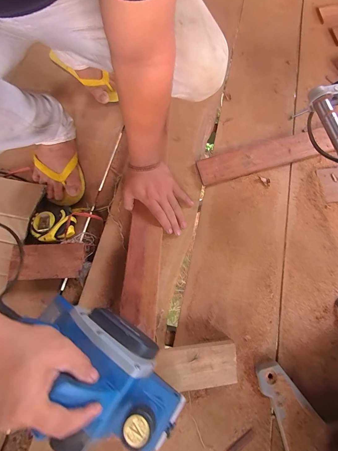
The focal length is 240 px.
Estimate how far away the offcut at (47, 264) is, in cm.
47.1
